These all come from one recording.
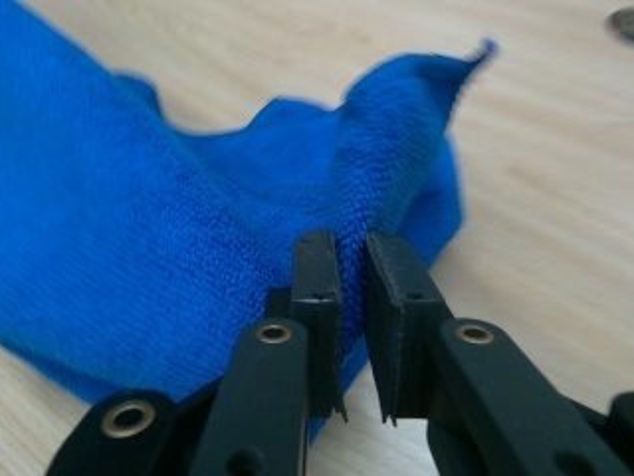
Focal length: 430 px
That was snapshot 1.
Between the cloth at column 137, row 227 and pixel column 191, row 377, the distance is 2 inches.
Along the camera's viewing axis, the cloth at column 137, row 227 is 5 inches out.
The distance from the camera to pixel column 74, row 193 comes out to 6 inches.
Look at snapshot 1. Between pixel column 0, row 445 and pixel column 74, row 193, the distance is 3 inches.
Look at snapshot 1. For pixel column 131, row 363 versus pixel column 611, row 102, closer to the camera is pixel column 131, row 363.
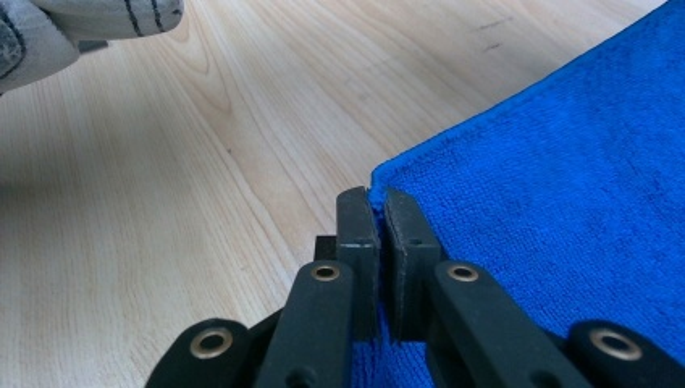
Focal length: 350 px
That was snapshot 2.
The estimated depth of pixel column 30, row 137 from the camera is 7 inches.
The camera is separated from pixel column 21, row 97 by 8 inches.
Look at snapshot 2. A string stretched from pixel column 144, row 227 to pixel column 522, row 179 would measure 7 inches.
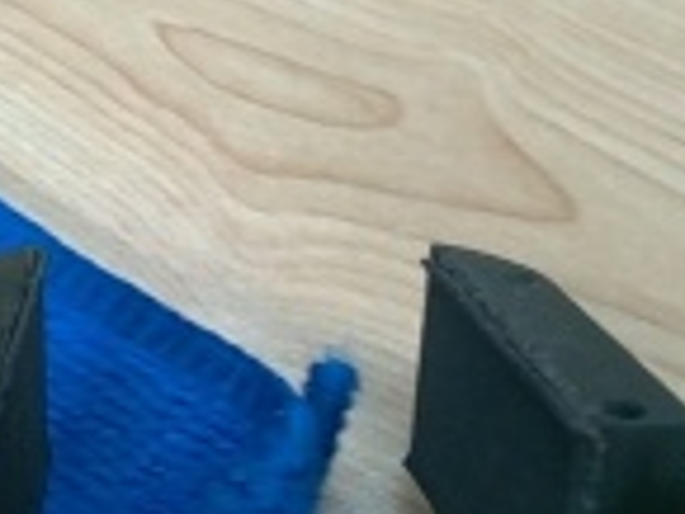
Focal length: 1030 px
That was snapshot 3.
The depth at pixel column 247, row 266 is 5 inches.
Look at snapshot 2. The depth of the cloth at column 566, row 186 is 6 inches.
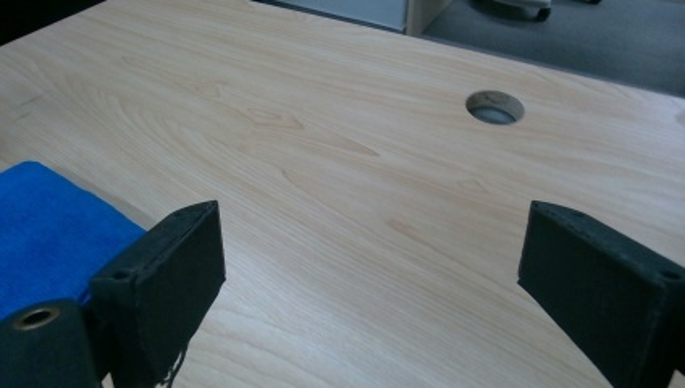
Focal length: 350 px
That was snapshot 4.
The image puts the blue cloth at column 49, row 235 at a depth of 8 inches.
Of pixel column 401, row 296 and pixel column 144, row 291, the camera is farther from pixel column 401, row 296.
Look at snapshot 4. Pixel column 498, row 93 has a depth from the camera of 13 inches.
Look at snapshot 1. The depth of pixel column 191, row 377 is 4 inches.
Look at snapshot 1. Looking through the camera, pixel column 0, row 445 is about 5 inches away.
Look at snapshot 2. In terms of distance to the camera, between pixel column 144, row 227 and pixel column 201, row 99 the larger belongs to pixel column 201, row 99.
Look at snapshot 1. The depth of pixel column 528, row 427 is 2 inches.
